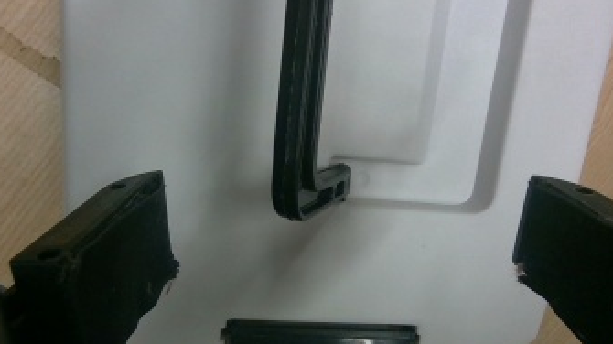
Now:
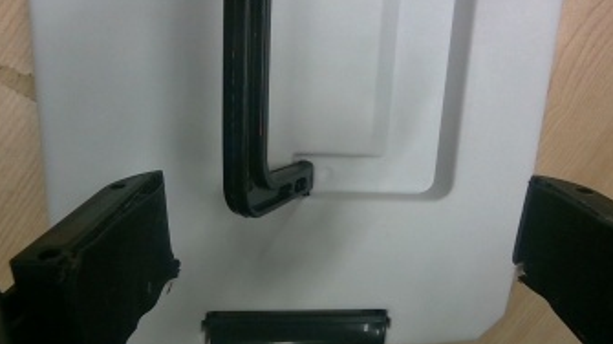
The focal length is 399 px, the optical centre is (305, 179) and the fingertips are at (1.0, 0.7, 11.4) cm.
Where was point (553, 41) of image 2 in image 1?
[607, 51]
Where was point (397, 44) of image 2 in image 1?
[445, 47]
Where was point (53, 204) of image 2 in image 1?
[69, 196]
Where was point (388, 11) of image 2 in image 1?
[440, 13]
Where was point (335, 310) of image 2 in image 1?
[362, 323]
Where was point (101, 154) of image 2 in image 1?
[126, 146]
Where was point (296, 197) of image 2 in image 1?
[334, 202]
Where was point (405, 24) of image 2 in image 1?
[455, 27]
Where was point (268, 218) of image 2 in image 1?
[308, 223]
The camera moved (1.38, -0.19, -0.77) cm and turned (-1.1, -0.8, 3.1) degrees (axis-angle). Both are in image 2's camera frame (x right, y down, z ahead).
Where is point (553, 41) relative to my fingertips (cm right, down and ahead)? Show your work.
Same point in image 1: (607, 51)
Lens distortion: small
Without the rotation = (607, 51) rotated by (1.1, 0.8, -3.1) degrees = (610, 24)
Parallax in x = 610 − 553 = 57 px
Pixels from centre = 610 − 305 = 305 px
Depth = (focal length × move right − pixels from centre × move ahead) / parallax = (399 × 1.38 − 305 × (-0.77)) / 57 = (550.62 − (-234.85)) / 57 = 785.47 / 57 = 13.8 cm
Right of the camera ≈ 8.7 cm
Down from the camera ≈ -4.9 cm
Offset = (right, down, depth) − fingertips = (8.7, -4.9, 13.8) − (1.0, 0.7, 11.4) = (7.7, -5.6, 2.4) cm
Between the fingers? no
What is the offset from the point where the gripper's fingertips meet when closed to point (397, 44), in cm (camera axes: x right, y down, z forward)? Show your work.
Same point in image 1: (445, 47)
Lens distortion: small
Without the rotation = (445, 47) rotated by (1.1, 0.8, -3.1) degrees = (445, 30)
Parallax in x = 445 − 397 = 48 px
Pixels from centre = 445 − 305 = 140 px
Depth = (focal length × move right − pixels from centre × move ahead) / parallax = (399 × 1.38 − 140 × (-0.77)) / 48 = (550.62 − (-107.8)) / 48 = 658.42 / 48 = 13.7 cm
Right of the camera = (x − centre x) × depth / focal length = (397 − 305) × 13.7 / 399 = 3.2 cm
Down from the camera = (y − centre y) × depth / focal length = (44 − 179) × 13.7 / 399 = -4.6 cm
Offset = (right, down, depth) − fingertips = (3.2, -4.6, 13.7) − (1.0, 0.7, 11.4) = (2.2, -5.3, 2.3) cm
Between the fingers? no
